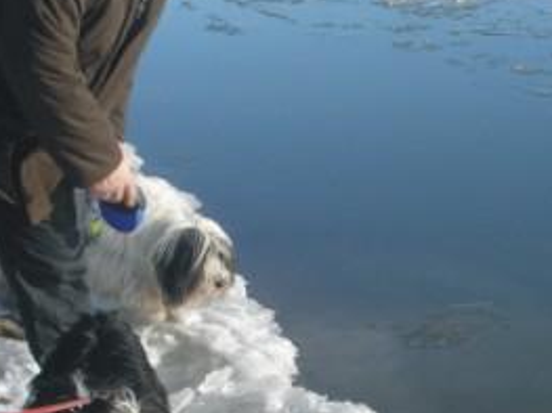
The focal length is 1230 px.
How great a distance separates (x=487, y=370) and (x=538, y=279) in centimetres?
88

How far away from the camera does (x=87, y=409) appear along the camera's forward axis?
9.62ft

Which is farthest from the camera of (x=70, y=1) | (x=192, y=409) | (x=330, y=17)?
(x=330, y=17)

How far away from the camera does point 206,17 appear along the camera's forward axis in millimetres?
12137

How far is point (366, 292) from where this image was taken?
5.41 metres

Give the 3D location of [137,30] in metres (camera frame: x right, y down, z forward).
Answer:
(-0.34, -0.44, 3.17)

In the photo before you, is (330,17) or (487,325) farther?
(330,17)

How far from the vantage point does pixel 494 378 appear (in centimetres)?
453

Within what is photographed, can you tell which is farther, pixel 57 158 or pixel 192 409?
pixel 192 409

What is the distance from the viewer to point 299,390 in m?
4.57

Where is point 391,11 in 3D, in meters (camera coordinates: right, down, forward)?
(1.09, -1.83, 11.61)

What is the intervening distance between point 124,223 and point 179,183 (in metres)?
3.92

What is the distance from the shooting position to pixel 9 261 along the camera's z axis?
3563mm

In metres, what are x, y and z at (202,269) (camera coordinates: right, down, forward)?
(-0.29, 0.25, 4.94)

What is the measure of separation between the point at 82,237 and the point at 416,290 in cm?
202

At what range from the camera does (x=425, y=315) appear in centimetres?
512

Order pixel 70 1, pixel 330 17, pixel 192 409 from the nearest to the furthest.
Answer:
pixel 70 1, pixel 192 409, pixel 330 17

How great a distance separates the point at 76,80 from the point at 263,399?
1.92m

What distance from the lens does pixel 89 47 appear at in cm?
306

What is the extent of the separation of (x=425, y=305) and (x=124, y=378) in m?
2.32

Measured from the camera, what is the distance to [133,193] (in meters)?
3.15

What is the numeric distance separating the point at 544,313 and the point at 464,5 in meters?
7.03
